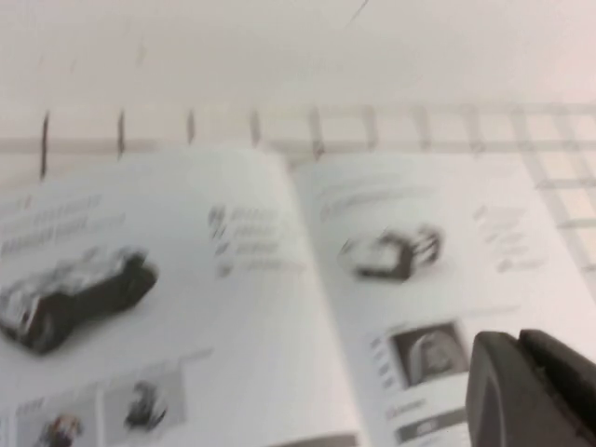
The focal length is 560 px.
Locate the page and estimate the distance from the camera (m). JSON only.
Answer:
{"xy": [140, 306], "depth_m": 0.316}

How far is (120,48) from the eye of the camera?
1.233ft

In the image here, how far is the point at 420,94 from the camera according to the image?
48.0 centimetres

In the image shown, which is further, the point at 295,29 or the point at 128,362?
the point at 295,29

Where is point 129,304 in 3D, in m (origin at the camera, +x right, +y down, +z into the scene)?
(-0.096, 0.044, 0.316)

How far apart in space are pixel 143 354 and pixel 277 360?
0.073m

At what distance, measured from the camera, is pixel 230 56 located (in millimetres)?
402

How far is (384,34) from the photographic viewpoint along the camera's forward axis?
42.3 cm

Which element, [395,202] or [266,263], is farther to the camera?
[395,202]

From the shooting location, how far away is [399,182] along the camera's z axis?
18.26 inches

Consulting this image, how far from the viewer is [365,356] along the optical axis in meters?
0.359

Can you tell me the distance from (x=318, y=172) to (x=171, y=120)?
123 millimetres

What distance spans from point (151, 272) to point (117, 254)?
24mm

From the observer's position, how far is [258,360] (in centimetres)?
31.2

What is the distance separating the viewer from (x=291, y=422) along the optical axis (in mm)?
297

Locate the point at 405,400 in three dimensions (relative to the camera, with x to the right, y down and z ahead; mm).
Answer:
(65, 107, 343)

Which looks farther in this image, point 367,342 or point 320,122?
point 320,122

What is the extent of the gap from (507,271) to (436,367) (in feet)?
0.397
